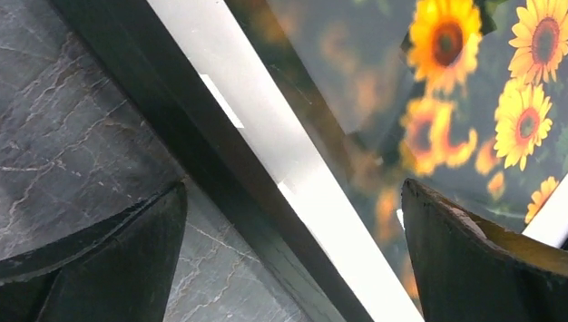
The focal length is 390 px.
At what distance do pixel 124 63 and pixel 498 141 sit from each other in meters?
0.22

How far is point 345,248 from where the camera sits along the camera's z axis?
197 mm

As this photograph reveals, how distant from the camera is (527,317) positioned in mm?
67

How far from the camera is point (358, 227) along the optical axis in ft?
0.65

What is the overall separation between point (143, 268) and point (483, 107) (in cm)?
20.4

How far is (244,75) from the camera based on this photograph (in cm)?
15.5

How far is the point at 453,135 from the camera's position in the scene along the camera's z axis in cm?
21.8

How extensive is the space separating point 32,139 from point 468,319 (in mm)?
137

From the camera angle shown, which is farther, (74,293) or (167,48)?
(167,48)

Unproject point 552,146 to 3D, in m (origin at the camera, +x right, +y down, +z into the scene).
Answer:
(0.190, -0.010, 0.268)

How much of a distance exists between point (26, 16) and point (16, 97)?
25 millimetres

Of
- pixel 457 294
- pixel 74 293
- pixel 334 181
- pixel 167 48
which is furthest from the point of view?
pixel 334 181

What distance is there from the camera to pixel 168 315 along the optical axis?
16.2 centimetres

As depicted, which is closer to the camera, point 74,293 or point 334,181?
point 74,293

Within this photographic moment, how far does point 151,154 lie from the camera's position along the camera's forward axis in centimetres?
14.7

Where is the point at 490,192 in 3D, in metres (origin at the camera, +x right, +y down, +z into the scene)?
(0.131, 0.020, 0.244)

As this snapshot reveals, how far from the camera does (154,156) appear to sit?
148 millimetres

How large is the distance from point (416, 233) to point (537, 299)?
0.06 metres

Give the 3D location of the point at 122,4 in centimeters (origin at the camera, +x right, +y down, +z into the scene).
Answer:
(-5.4, -5.3, 13.0)

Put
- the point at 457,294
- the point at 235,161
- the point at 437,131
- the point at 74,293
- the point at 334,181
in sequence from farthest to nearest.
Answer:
the point at 437,131 > the point at 334,181 > the point at 235,161 > the point at 457,294 > the point at 74,293

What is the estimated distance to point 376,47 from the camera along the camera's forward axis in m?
0.18

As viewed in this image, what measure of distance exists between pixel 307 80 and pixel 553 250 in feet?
0.37

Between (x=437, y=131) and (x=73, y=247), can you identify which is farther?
(x=437, y=131)
